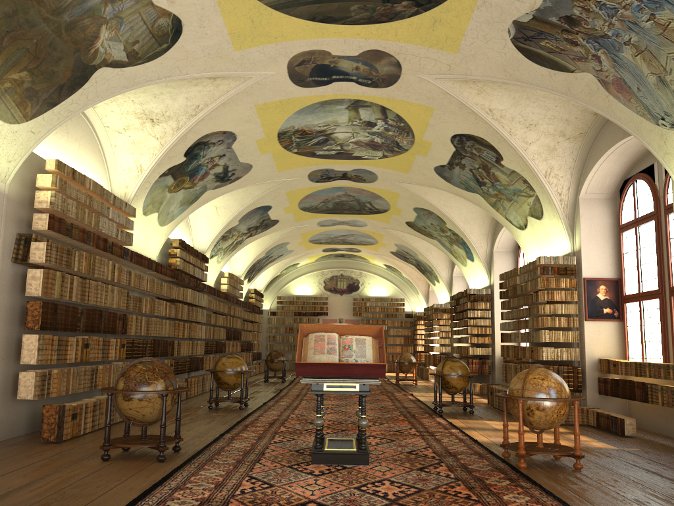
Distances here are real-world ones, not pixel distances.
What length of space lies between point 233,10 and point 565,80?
5883 mm

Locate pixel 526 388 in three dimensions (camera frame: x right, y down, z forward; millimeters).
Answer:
(2725, 1774, 8375)

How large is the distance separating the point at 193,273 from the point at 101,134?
23.0ft

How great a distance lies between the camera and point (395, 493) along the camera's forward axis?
21.5 feet

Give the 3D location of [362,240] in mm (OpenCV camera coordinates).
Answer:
(1401, -1318, 32255)

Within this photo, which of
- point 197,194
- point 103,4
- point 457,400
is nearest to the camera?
point 103,4

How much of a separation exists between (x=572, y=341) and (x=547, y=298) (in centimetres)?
111

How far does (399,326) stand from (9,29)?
32.3 m

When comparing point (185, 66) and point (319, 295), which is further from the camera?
point (319, 295)

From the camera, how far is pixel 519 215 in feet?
53.5

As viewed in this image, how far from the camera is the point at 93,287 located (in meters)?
11.6

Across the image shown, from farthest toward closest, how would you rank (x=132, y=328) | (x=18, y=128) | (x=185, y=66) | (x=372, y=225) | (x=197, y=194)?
1. (x=372, y=225)
2. (x=197, y=194)
3. (x=132, y=328)
4. (x=185, y=66)
5. (x=18, y=128)

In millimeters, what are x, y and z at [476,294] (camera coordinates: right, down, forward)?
(5710, 1230, 23825)

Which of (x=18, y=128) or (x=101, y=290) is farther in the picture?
(x=101, y=290)

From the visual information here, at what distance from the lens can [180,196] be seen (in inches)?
647

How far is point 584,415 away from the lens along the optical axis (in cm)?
1289

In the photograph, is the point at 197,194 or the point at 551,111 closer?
the point at 551,111

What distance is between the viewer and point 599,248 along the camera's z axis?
1373 centimetres

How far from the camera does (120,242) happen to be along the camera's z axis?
13.3 meters

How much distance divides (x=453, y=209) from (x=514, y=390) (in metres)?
13.1

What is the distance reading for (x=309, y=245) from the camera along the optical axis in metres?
33.1

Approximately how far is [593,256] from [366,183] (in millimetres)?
9218

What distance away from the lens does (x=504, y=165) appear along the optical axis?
14.7 m
